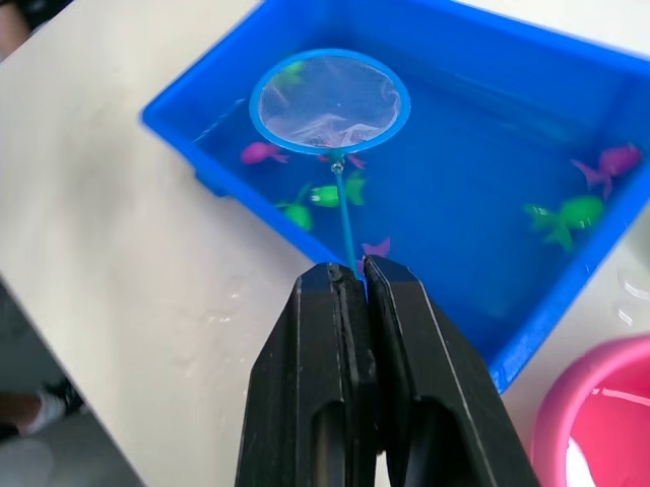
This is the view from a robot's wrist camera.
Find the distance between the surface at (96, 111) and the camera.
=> 43.9 centimeters
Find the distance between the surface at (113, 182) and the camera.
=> 38.2 centimeters
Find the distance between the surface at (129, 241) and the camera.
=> 34.6 centimeters
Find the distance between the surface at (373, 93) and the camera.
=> 20.0 centimeters
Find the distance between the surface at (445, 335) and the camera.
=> 6.3 centimeters
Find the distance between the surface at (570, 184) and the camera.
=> 24.5 centimeters
